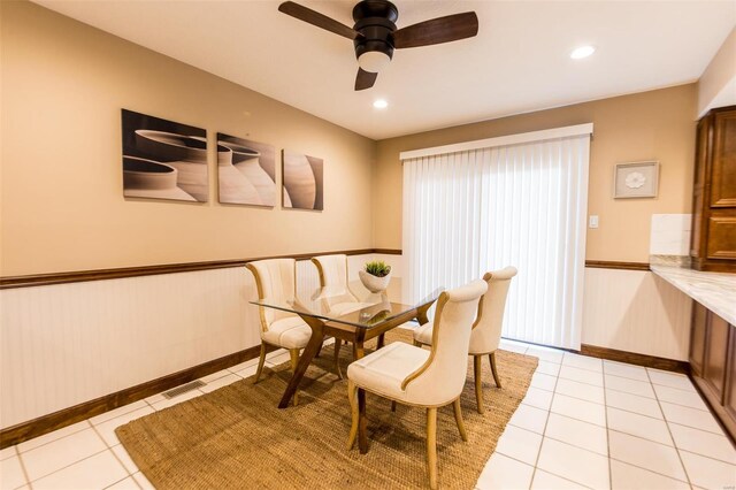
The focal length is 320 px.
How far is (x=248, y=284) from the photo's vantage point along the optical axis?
3.05m

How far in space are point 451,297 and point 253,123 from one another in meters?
2.59

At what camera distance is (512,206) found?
11.8 ft

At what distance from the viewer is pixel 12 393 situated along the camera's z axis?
1850mm

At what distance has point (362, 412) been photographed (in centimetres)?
183

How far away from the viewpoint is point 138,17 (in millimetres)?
2006

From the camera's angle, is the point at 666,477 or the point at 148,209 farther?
the point at 148,209

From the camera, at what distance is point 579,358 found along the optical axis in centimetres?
319

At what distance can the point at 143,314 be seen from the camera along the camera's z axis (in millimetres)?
2373

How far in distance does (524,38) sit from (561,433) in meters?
2.58

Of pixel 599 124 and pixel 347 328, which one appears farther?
pixel 599 124

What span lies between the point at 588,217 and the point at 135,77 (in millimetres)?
4104

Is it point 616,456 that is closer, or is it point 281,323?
point 616,456

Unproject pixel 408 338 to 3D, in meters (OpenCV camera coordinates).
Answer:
(0.46, 1.06, 3.64)

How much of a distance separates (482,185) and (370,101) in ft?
5.27

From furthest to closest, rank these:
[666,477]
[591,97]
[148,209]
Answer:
[591,97] > [148,209] > [666,477]

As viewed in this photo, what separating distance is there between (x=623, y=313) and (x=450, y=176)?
2.28 m

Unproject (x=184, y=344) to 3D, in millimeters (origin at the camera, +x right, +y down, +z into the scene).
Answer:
(-1491, 809, 2611)

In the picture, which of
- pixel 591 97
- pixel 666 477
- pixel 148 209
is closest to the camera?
pixel 666 477

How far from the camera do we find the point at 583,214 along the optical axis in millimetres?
3193

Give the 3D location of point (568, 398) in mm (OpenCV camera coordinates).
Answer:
(1515, 1159, 2426)

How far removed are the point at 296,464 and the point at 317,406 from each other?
572mm

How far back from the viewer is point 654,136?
2939 mm
